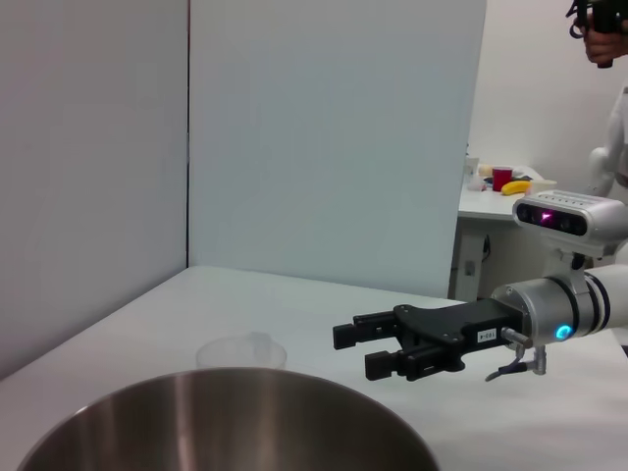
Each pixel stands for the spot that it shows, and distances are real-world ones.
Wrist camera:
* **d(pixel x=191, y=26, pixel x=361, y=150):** 30cm
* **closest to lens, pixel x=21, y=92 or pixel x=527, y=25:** pixel x=21, y=92
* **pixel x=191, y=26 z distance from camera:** 85cm
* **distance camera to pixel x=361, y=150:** 84cm
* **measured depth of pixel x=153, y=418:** 38cm
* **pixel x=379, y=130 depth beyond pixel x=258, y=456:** 44cm
